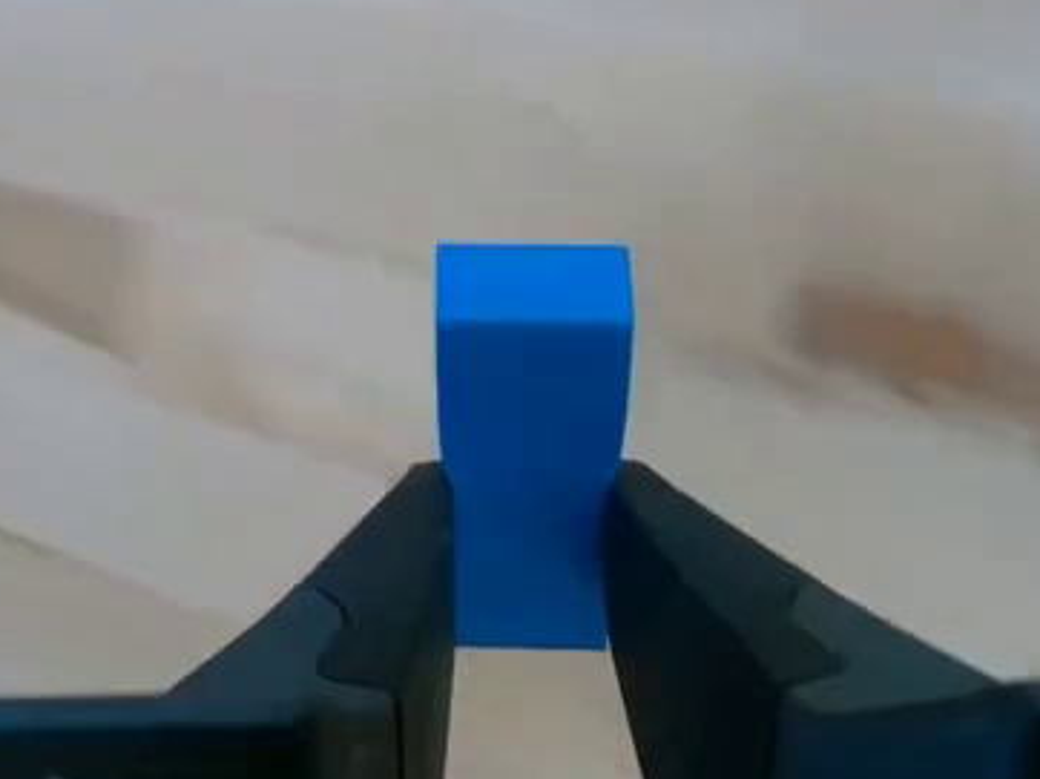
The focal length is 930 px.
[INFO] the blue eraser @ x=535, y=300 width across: 2.0cm
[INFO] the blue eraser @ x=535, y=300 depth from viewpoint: 9.5cm
